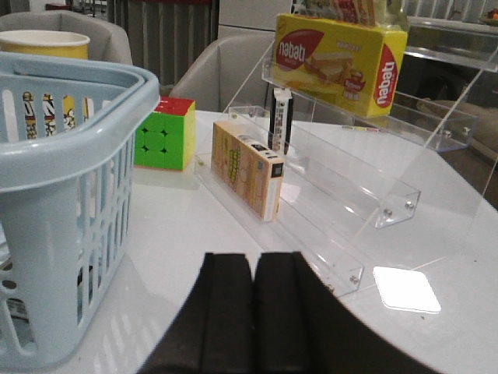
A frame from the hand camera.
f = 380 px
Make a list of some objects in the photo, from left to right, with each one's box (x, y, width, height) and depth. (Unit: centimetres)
- blue plastic basket: [0, 52, 159, 317]; 38.0 cm
- gray chair: [0, 10, 132, 55]; 99.7 cm
- rubik's cube: [135, 97, 61, 73]; 57.3 cm
- gray chair: [170, 33, 104, 78]; 103.5 cm
- orange cardboard box: [211, 121, 73, 100]; 47.5 cm
- yellow nabati box: [272, 14, 135, 103]; 42.9 cm

